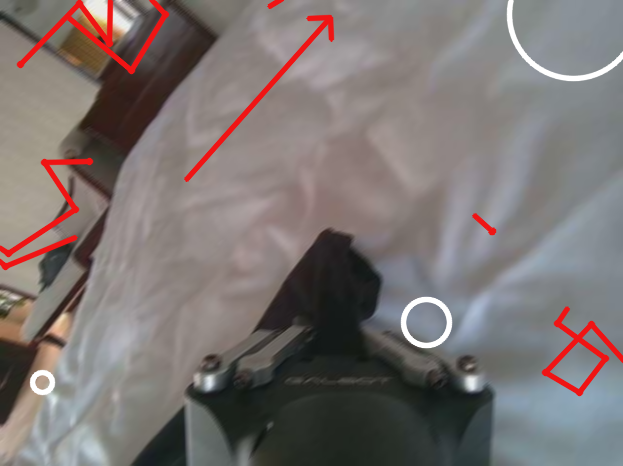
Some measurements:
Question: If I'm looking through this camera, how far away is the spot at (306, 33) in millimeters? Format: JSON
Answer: {"result_mm": 586}

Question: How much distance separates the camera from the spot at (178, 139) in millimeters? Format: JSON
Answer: {"result_mm": 935}

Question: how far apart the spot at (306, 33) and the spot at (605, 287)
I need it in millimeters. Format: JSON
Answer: {"result_mm": 558}

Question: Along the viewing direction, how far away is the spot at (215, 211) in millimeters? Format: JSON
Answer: {"result_mm": 527}

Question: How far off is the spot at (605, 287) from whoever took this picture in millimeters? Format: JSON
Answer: {"result_mm": 161}

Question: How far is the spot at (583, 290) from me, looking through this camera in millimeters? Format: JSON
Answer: {"result_mm": 166}

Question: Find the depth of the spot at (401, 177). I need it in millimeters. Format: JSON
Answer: {"result_mm": 289}

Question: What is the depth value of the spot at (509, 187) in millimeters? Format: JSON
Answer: {"result_mm": 214}

